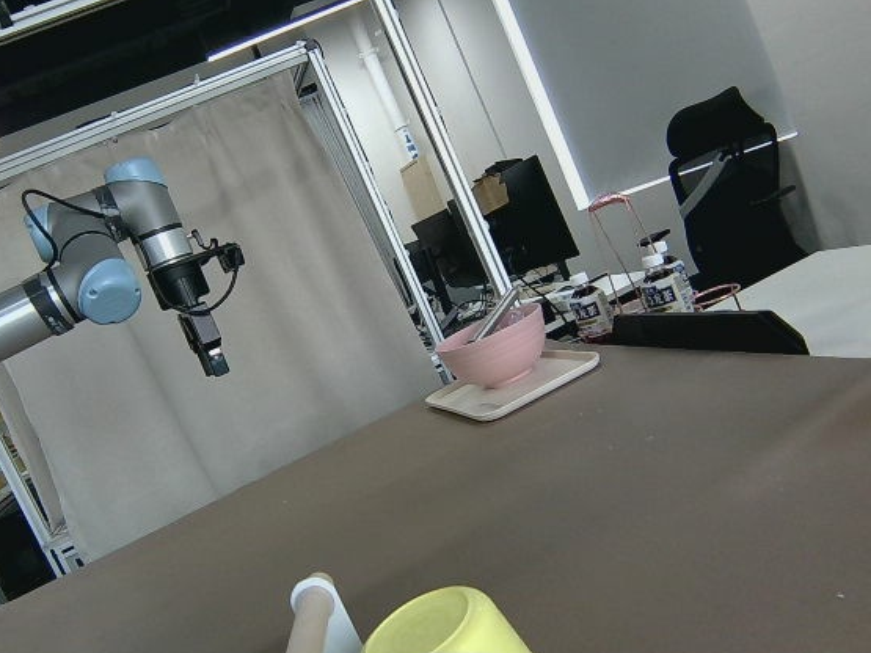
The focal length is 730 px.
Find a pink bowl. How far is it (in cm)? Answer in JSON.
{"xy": [502, 357], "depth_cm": 118.4}
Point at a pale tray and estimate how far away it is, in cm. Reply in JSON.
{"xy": [482, 404], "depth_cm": 115.1}
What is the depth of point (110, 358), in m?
1.88
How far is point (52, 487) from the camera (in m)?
1.91
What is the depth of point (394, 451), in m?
1.13
